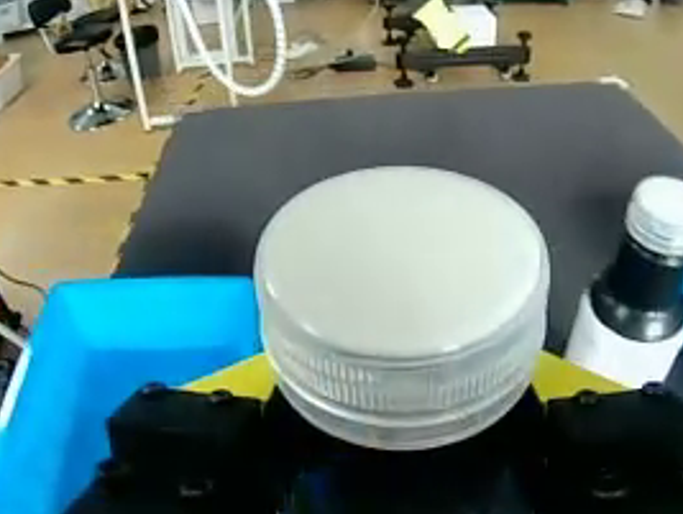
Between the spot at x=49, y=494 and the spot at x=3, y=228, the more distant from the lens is the spot at x=3, y=228.
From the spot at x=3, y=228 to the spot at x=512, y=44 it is 8 feet.
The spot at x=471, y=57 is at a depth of 8 feet.
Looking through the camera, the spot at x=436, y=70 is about 8 feet away.
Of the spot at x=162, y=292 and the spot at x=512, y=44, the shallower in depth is the spot at x=162, y=292.
